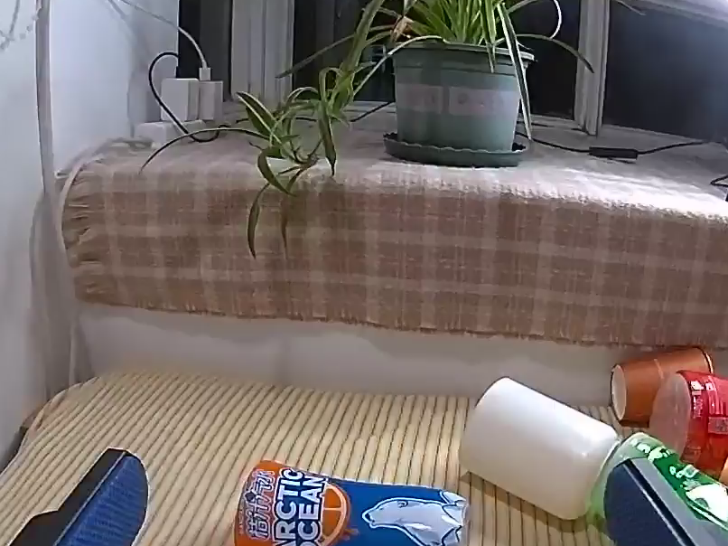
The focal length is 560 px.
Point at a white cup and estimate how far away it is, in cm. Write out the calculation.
Location: (531, 446)
Edges: (513, 495), (557, 401)
Size in the image = sqrt((557 - 513)**2 + (495 - 401)**2) = 104 px
Actual size ~ 7.0 cm
Depth = focal length * actual size / size in the image = 560 * 7.0 / 104 = 37.7 cm
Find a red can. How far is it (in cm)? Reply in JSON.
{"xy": [707, 421], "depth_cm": 34.5}
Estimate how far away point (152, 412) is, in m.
0.455
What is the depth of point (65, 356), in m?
0.509
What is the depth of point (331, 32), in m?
1.103
